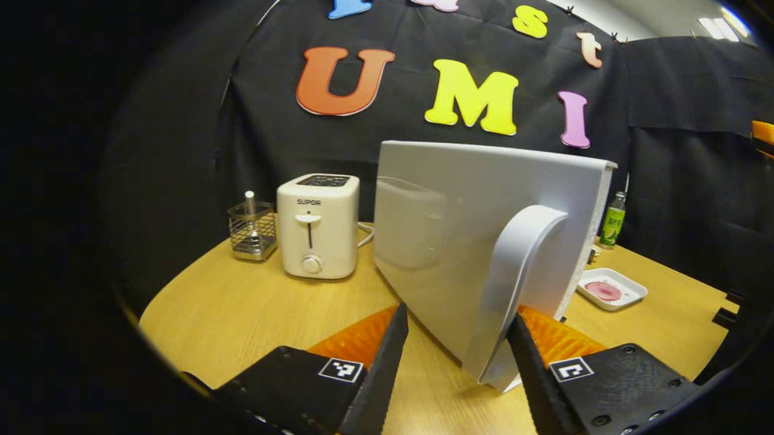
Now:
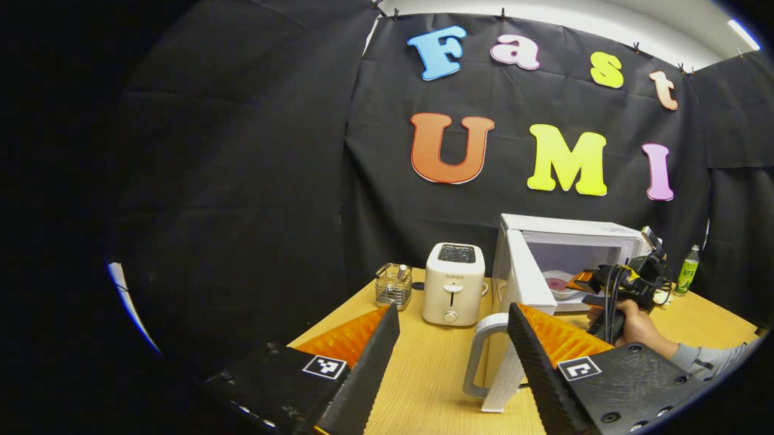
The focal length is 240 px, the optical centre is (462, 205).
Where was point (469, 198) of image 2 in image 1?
[358, 132]
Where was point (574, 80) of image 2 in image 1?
[493, 25]
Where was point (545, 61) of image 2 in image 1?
[465, 6]
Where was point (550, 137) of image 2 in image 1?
[455, 72]
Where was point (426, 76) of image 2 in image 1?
[333, 15]
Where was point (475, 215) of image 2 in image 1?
[363, 151]
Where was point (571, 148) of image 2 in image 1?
[478, 85]
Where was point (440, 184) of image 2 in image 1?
[325, 116]
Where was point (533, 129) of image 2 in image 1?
[437, 63]
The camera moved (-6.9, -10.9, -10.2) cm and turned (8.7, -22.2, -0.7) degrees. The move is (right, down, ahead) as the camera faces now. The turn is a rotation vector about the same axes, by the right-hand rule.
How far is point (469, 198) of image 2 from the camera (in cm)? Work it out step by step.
In image 1: (358, 132)
Lens distortion: too large to triangulate
Depth ≈ 84.1 cm
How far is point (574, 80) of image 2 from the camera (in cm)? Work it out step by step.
In image 1: (493, 25)
Lens distortion: too large to triangulate
Depth ≈ 80.9 cm
